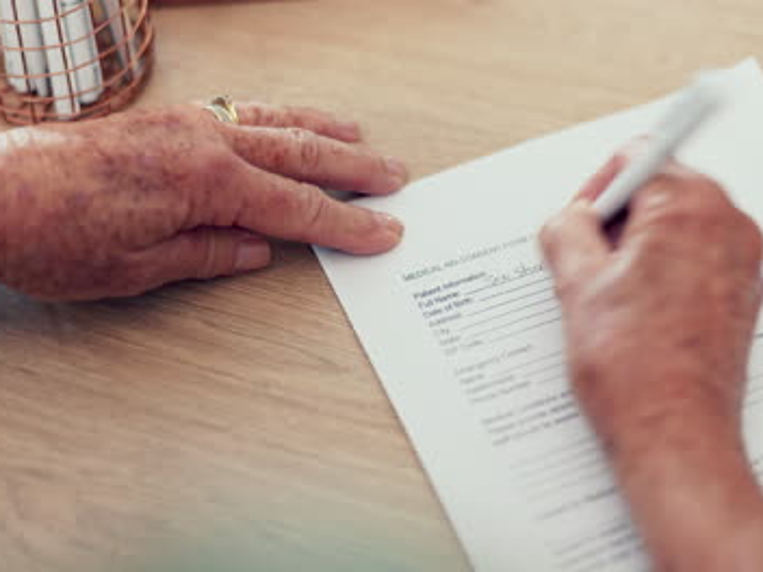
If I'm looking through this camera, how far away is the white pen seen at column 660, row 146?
27.1 inches
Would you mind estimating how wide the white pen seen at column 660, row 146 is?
0.5 inches
